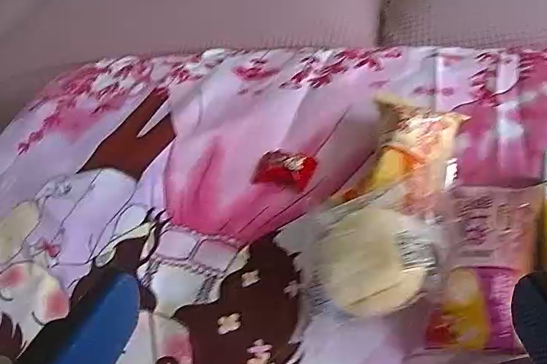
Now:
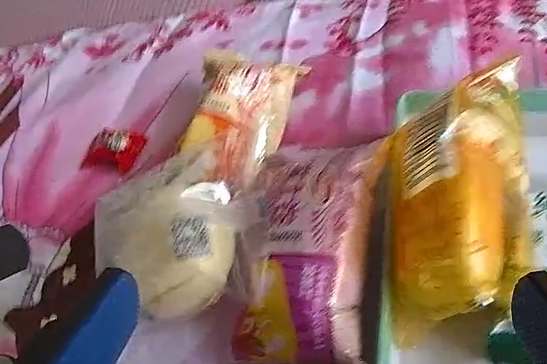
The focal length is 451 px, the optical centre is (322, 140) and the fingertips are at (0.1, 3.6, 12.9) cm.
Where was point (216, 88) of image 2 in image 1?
[400, 128]
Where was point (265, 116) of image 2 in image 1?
[438, 154]
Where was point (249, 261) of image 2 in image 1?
[446, 271]
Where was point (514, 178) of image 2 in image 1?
out of view
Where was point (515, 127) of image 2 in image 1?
out of view
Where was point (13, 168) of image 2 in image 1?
[175, 176]
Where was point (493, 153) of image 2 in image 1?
out of view
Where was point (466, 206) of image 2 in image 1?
out of view
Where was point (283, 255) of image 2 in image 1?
[478, 267]
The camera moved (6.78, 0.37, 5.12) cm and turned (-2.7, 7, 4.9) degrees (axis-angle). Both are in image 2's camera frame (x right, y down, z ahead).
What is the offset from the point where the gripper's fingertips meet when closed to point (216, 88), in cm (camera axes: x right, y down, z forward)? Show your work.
In image 1: (400, 128)
Lens distortion: small
Without the rotation = (400, 128) rotated by (2.7, -7, -4.9) degrees = (342, 103)
Shift in x = 342 - 216 = 126 px
Pixels from centre = 342 - 322 = 20 px
Depth = (focal length * move right - pixels from centre * move ahead) / shift = (451 * 6.78 - 20 * 5.12) / 126 = (3057.78 - 102.4) / 126 = 2955.38 / 126 = 23.5 cm
Right of the camera: about -5.7 cm
Down from the camera: about -2.7 cm
From the fingertips = (right, down, depth) - fingertips = (-5.7, -2.7, 23.5) - (0.1, 3.6, 12.9) = (-5.8, -6.3, 10.6) cm
If I closed now, would that point be between the fingertips? no
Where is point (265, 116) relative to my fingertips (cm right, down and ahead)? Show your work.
In image 1: (438, 154)
Lens distortion: small
Without the rotation = (438, 154) rotated by (2.7, -7, -4.9) degrees = (381, 125)
Shift in x = 381 - 265 = 116 px
Pixels from centre = 381 - 322 = 59 px
Depth = (focal length * move right - pixels from centre * move ahead) / shift = (451 * 6.78 - 59 * 5.12) / 116 = (3057.78 - 302.08) / 116 = 2755.7 / 116 = 23.8 cm
Right of the camera = (x - centre x) * depth / focal length = (265 - 322) * 23.8 / 451 = -3.0 cm
Down from the camera = (y - centre y) * depth / focal length = (116 - 140) * 23.8 / 451 = -1.3 cm
From the fingertips = (right, down, depth) - fingertips = (-3.0, -1.3, 23.8) - (0.1, 3.6, 12.9) = (-3.1, -4.9, 10.9) cm
If I closed now, would that point be between the fingertips? no
